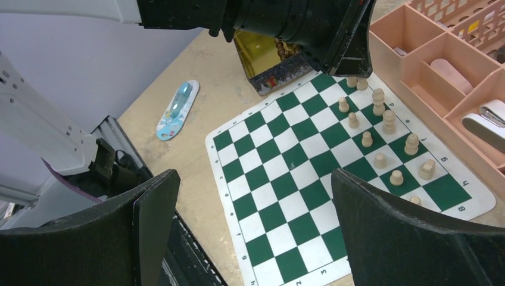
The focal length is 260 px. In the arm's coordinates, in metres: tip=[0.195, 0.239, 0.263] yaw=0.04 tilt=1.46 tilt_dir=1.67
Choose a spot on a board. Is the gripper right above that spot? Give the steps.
Board: at (277, 149)
Going straight down, the gripper lands at: (335, 248)
Gap right in the image ≈ -0.072 m
Gap up in the image ≈ 0.168 m
Image right, in the arm's axes = (cos(yaw), sin(yaw)) = (cos(0.04), sin(0.04)) = (0.999, 0.040)
Image up, in the arm's axes = (-sin(yaw), cos(yaw)) = (-0.040, 0.999)
Move = gap right × image right + gap up × image up = -0.072 × (0.999, 0.040) + 0.168 × (-0.040, 0.999) = (-0.079, 0.165) m
Target = tip + move = (0.195, 0.239) + (-0.079, 0.165) = (0.116, 0.404) m
Length of the move = √((-0.079)² + 0.165²) = 0.183 m
Lined up (within 0.02 m)? 0.183 ≥ 0.02, so no
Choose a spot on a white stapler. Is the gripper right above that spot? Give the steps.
White stapler: at (485, 124)
Going straight down, the gripper lands at: (335, 248)
Gap right in the image ≈ 0.193 m
Gap up in the image ≈ 0.108 m
Image right, in the arm's axes = (cos(yaw), sin(yaw)) = (cos(0.04), sin(0.04)) = (0.999, 0.040)
Image up, in the arm's axes = (-sin(yaw), cos(yaw)) = (-0.040, 0.999)
Move = gap right × image right + gap up × image up = 0.193 × (0.999, 0.040) + 0.108 × (-0.040, 0.999) = (0.188, 0.116) m
Target = tip + move = (0.195, 0.239) + (0.188, 0.116) = (0.383, 0.355) m
Length of the move = √(0.188² + 0.116²) = 0.221 m
Lined up (within 0.02 m)? 0.221 ≥ 0.02, so no
